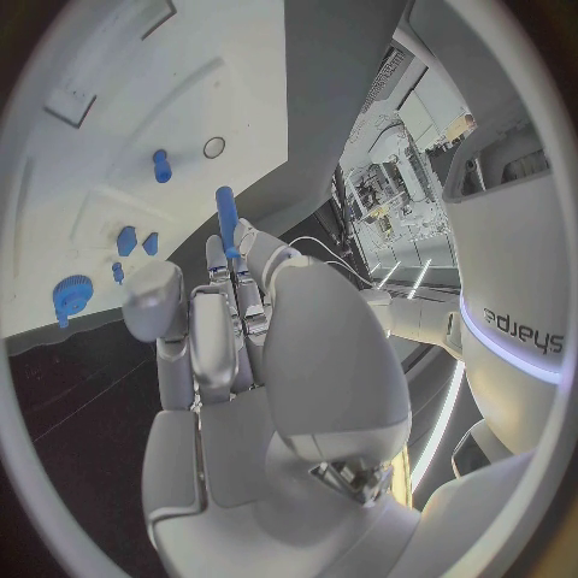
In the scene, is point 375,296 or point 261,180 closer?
point 261,180

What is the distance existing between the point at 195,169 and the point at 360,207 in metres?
3.31

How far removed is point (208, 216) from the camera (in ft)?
0.74

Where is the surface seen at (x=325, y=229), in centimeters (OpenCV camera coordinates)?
(18.4, -20.3, 66.9)

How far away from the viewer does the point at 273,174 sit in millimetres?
235

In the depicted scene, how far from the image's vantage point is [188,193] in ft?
0.50

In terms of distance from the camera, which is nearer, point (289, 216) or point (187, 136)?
point (187, 136)

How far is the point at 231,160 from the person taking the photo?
0.15m

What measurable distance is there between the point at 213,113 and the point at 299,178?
23.5cm

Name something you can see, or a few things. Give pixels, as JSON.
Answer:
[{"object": "blue gear", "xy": [72, 295]}, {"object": "blue peg", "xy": [225, 217]}]

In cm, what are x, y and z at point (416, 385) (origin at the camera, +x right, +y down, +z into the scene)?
(263.1, 155.1, 235.1)

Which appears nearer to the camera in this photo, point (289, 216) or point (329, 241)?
point (289, 216)

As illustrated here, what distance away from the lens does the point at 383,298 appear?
0.39 m

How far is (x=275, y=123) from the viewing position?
0.14 meters

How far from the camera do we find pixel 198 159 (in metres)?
0.12

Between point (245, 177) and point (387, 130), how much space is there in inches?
109.74

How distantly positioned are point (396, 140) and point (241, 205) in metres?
2.80

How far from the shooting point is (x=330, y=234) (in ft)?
2.19
